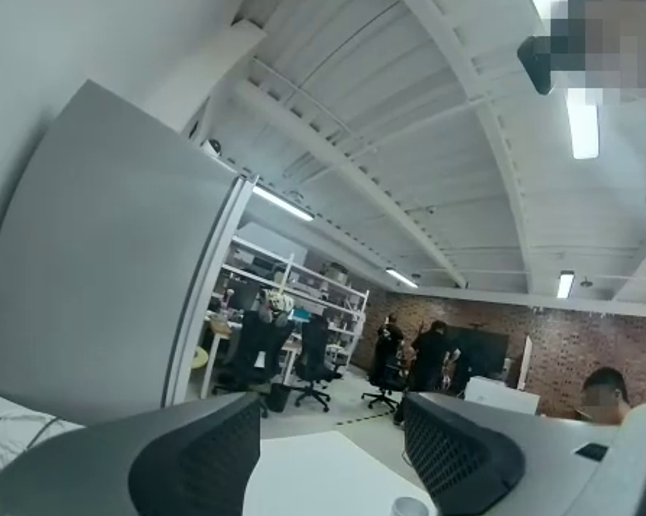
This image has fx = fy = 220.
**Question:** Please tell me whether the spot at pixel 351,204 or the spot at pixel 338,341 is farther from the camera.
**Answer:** spot at pixel 338,341

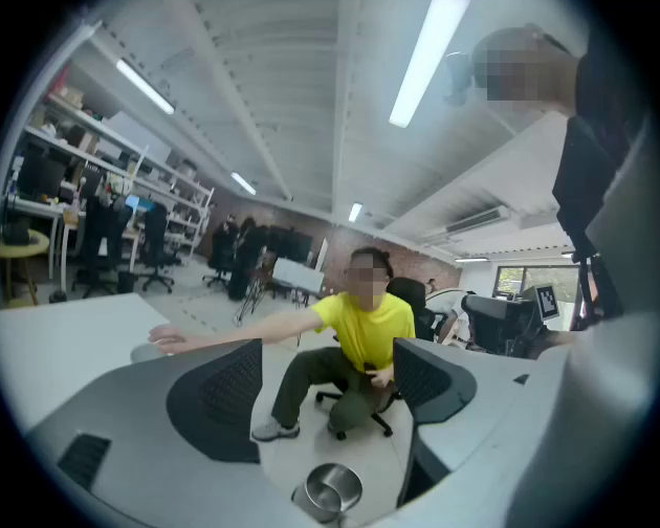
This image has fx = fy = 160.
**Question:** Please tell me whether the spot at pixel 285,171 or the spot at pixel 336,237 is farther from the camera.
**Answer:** spot at pixel 336,237

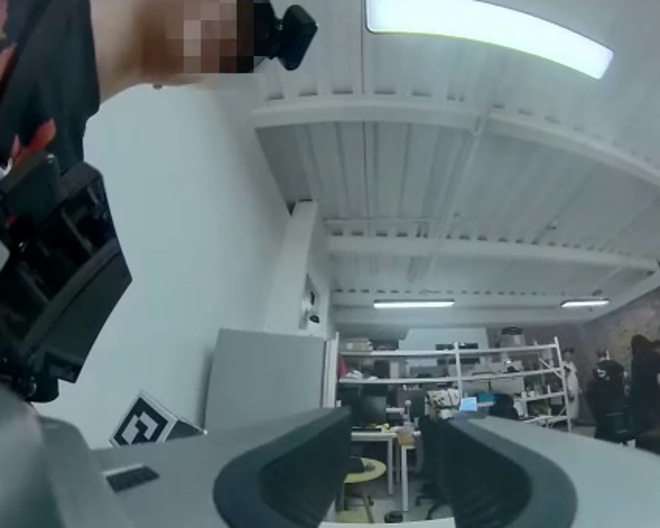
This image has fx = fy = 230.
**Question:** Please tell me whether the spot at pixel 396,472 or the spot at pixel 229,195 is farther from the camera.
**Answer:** spot at pixel 396,472

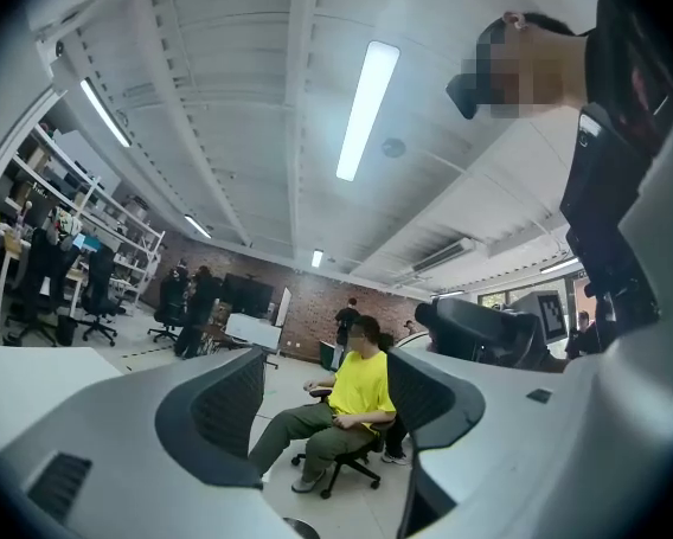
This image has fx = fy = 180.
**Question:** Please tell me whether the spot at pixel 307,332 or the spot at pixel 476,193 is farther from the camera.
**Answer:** spot at pixel 307,332

